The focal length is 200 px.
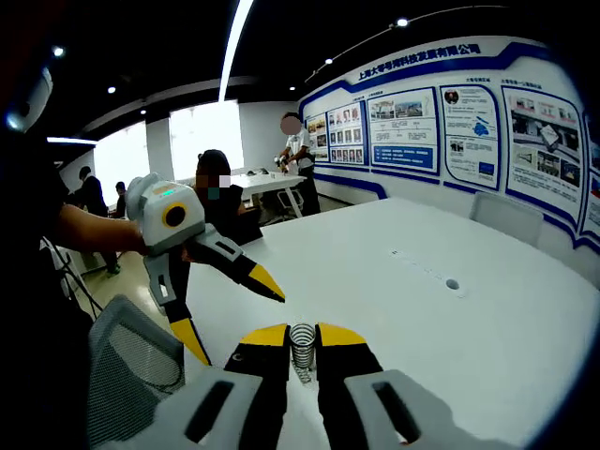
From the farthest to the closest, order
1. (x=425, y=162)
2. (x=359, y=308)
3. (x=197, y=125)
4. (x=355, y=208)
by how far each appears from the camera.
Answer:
(x=197, y=125) → (x=425, y=162) → (x=355, y=208) → (x=359, y=308)

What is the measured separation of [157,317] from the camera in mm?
1328

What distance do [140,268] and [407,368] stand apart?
3.216 m

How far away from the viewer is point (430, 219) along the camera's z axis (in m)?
0.775

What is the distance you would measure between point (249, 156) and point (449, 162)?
13.282ft

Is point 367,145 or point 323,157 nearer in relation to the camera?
point 367,145

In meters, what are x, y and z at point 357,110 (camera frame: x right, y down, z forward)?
(0.858, -1.938, 2.634)

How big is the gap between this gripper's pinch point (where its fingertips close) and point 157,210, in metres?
0.164

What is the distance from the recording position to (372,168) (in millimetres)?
2804

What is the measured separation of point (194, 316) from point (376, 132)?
2.958 m

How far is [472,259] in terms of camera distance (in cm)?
45.0

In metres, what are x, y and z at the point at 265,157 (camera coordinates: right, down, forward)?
(-0.907, -1.779, 4.461)

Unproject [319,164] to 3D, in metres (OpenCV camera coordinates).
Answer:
(0.348, -1.508, 4.234)

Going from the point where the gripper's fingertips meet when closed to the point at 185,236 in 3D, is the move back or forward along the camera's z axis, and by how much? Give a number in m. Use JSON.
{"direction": "forward", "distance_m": 0.068}

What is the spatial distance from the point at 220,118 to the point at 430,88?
418.9cm

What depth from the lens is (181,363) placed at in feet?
0.895

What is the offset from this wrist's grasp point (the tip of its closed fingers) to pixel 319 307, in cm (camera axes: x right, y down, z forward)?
(2.9, 9.5, 26.7)

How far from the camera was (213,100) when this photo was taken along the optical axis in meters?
3.494

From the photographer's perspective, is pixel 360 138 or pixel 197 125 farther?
pixel 197 125

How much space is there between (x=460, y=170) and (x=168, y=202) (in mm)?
2318

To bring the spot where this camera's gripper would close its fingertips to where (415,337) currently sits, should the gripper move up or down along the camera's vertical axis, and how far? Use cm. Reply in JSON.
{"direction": "down", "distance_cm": 12.7}

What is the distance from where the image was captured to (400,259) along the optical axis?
0.520 m

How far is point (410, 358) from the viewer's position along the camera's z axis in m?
0.240

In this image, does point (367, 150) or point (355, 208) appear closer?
point (355, 208)

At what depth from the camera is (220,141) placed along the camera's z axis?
3.927 meters

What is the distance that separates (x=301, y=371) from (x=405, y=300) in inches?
10.35

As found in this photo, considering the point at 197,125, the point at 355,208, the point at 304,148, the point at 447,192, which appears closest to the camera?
the point at 355,208
